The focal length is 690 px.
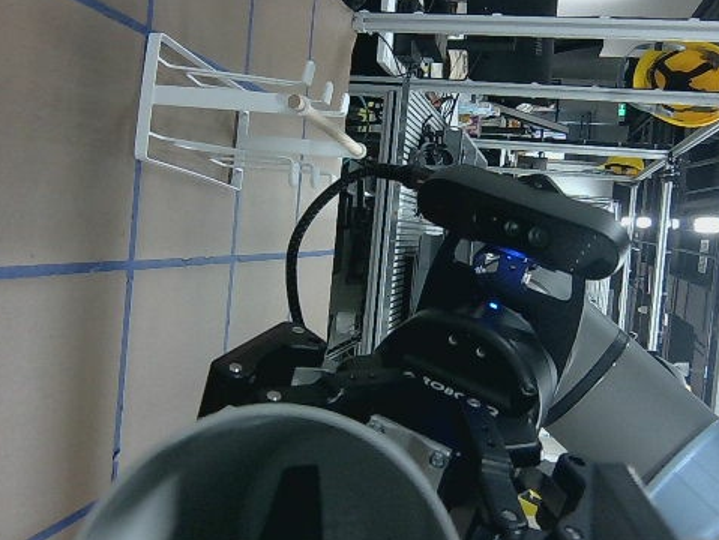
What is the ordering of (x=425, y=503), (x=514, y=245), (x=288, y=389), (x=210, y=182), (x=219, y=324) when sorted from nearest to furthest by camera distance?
(x=425, y=503) → (x=288, y=389) → (x=514, y=245) → (x=210, y=182) → (x=219, y=324)

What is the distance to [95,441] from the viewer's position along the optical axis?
2.314ft

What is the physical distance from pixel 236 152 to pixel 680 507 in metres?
0.697

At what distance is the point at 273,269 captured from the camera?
110.2cm

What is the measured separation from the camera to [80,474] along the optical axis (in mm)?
687

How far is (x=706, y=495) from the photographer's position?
351mm

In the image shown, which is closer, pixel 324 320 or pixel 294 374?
pixel 294 374

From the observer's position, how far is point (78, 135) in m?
0.627

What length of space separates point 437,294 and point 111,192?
18.85 inches

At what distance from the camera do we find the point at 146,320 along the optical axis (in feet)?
2.524

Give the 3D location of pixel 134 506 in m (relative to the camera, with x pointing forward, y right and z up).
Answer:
(0.168, -0.052, -0.055)

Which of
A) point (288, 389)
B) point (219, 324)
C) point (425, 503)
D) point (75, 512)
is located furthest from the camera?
point (219, 324)

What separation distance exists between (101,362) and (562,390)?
1.616ft

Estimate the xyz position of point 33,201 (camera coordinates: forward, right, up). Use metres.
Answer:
(0.584, -0.266, 0.056)

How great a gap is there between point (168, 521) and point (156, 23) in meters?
0.649

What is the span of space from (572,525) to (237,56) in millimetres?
812

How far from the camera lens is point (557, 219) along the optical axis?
260mm

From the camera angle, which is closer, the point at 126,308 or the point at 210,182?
the point at 126,308

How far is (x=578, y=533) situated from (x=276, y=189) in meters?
0.917

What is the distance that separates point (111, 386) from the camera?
722mm

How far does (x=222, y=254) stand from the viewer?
0.924 meters

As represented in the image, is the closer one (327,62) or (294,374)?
(294,374)

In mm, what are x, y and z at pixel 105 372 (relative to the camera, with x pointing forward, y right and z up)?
(708, -250, -101)
